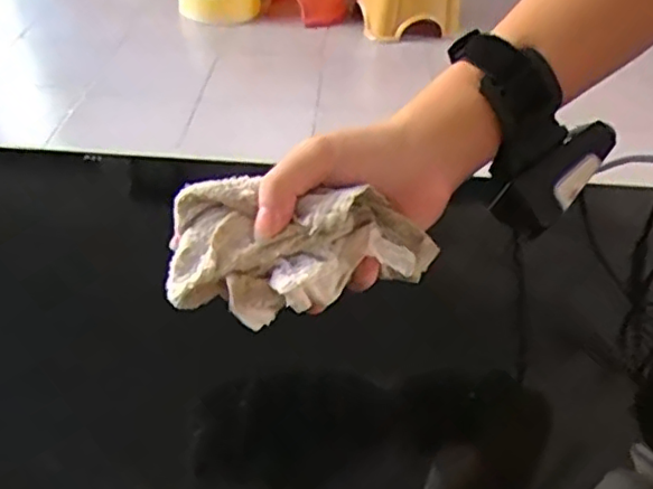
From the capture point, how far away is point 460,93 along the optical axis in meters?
0.351

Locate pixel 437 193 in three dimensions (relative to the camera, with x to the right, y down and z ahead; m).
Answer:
(0.057, -0.026, 0.356)

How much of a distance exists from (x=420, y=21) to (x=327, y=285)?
6.418ft

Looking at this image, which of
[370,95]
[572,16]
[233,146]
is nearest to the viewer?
[572,16]

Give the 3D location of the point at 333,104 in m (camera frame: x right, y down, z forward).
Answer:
(0.018, -0.396, 1.945)

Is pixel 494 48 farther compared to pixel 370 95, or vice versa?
pixel 370 95

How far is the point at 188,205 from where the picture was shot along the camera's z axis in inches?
12.85

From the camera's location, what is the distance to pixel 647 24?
357mm

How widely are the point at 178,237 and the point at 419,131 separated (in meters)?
0.132

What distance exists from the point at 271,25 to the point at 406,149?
6.261 ft

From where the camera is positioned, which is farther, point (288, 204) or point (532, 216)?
point (532, 216)

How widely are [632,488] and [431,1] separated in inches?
67.77

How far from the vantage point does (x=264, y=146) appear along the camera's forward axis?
5.805 ft

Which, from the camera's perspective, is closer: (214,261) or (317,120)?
(214,261)

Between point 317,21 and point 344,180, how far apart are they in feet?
6.378

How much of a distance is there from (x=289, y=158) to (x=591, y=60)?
16.5 cm

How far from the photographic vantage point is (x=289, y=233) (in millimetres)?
321

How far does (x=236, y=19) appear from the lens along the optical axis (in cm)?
215.2

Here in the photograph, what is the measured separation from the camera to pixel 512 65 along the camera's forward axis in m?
0.345

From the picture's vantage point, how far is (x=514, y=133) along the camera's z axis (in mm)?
354

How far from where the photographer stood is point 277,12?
7.218 feet

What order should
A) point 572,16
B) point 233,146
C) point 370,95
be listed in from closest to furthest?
1. point 572,16
2. point 233,146
3. point 370,95

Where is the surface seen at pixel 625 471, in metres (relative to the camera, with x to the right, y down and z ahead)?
(0.301, 0.230, 0.711)
